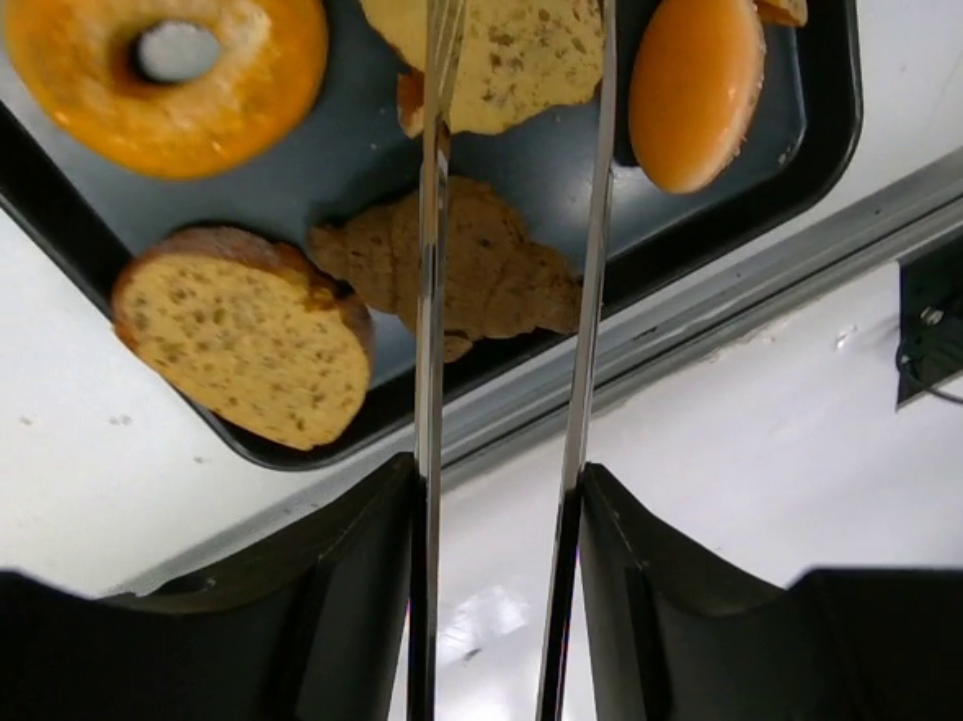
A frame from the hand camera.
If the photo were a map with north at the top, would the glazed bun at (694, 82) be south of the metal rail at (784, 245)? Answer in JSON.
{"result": "no"}

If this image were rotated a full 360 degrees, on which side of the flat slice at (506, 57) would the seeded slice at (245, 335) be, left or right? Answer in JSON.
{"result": "left"}

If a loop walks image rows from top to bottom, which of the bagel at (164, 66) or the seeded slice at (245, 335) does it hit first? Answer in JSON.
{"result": "the bagel"}

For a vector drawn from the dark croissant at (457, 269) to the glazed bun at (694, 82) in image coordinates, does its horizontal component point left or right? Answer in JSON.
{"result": "right"}

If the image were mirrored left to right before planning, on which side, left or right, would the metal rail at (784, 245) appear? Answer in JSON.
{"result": "left"}

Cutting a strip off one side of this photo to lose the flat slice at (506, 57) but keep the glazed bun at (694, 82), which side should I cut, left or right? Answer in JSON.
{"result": "left"}

